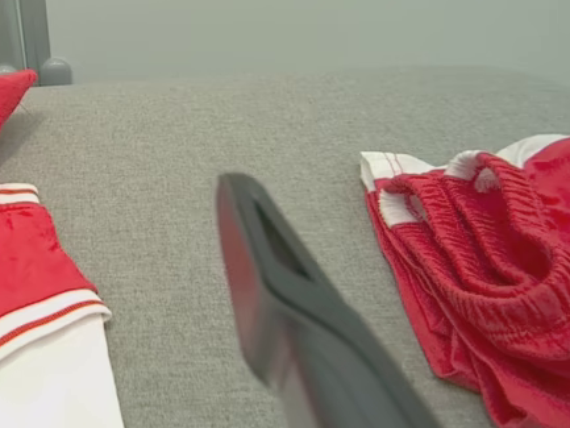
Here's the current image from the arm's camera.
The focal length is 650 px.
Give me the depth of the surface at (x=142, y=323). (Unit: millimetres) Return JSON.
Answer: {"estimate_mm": 275}
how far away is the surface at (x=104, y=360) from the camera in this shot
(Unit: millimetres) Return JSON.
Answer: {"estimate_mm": 252}
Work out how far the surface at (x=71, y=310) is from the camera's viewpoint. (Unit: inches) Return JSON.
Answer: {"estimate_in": 10.2}
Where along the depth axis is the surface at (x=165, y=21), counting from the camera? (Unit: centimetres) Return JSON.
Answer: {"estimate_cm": 71.9}
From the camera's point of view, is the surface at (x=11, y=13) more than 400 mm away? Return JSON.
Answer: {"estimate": true}
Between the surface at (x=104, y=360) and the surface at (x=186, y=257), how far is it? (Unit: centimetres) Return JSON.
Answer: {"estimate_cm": 7.3}
